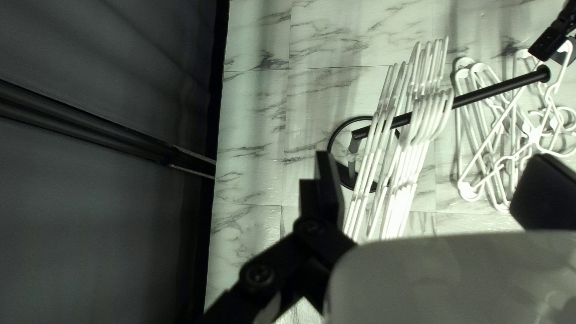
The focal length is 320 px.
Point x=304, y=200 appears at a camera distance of 128 mm.
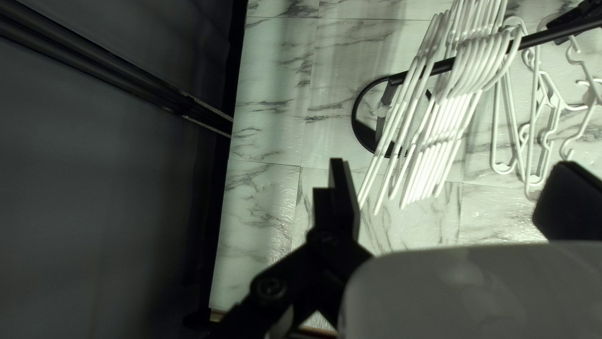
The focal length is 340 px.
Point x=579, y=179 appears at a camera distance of 130 mm.
